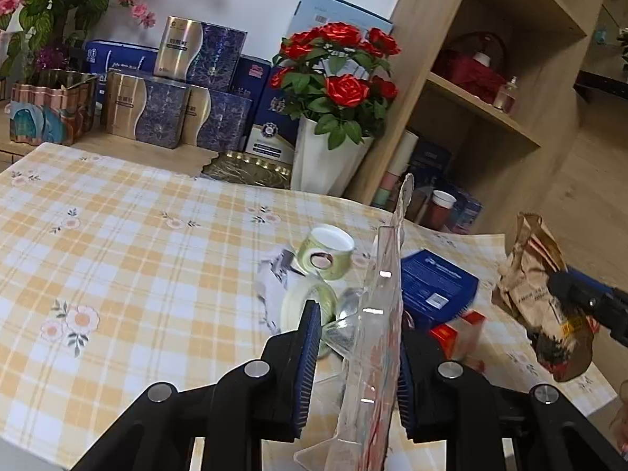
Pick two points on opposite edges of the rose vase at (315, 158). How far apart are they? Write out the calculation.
Physical span ~ 14.5 cm
Endpoints: (294, 152), (355, 171)
Span in pixels = sqrt((355 - 294)**2 + (171 - 152)**2) = 64 px
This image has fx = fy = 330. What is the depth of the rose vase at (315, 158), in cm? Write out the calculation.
Depth = focal length * physical span / span in pixels = 330 * 14.5 / 64 = 74.8 cm
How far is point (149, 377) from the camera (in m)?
0.226
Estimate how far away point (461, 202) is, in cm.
94.7
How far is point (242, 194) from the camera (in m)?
0.598
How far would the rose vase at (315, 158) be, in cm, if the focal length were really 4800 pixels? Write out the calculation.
Depth = focal length * physical span / span in pixels = 4800 * 14.5 / 64 = 1087.5 cm
